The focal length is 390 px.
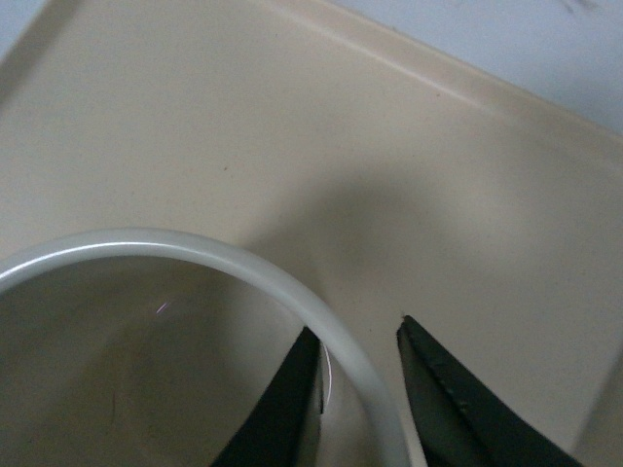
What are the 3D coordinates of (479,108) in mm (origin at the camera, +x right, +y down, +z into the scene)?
(74, -57, 170)

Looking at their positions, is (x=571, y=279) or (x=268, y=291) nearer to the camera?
(x=268, y=291)

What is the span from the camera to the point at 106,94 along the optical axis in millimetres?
179

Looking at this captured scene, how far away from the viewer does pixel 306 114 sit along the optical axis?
0.176m

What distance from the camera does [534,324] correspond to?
15.2cm

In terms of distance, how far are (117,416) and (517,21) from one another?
23.5cm

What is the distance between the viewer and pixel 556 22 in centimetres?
17.8

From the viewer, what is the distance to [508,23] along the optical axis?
0.180 m

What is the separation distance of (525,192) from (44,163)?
21.2 cm

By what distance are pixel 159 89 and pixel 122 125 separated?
0.024 metres

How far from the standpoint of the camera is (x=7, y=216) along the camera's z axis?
0.171 meters

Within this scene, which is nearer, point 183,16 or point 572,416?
point 572,416

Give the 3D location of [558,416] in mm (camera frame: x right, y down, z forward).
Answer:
(93, 67, 144)

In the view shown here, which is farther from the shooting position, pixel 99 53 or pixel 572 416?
pixel 99 53

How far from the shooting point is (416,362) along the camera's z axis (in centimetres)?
8.6

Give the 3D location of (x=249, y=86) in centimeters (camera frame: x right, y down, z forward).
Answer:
(-2.9, -7.1, 18.1)

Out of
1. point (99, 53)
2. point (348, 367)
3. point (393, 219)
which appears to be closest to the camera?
point (348, 367)

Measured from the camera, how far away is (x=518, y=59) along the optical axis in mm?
176

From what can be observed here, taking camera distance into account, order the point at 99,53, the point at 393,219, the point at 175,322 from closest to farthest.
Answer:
the point at 175,322
the point at 393,219
the point at 99,53

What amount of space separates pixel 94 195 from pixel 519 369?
191 millimetres

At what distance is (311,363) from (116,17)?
7.73 inches

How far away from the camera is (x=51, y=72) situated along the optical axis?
18.2 centimetres

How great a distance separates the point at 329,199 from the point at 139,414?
0.357 ft
